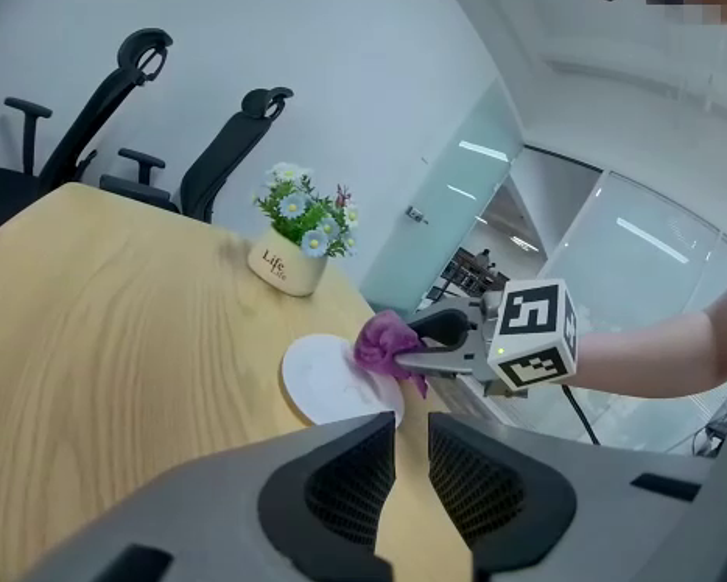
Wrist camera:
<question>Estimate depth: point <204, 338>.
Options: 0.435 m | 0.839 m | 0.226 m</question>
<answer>0.226 m</answer>
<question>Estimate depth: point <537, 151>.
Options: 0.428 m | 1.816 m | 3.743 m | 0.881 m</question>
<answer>1.816 m</answer>
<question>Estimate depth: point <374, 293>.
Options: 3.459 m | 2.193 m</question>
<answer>2.193 m</answer>
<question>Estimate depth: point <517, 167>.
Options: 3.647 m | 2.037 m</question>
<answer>2.037 m</answer>
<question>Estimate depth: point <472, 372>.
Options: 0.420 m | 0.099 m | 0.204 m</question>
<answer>0.204 m</answer>
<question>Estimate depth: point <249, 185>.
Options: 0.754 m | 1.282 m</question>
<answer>1.282 m</answer>
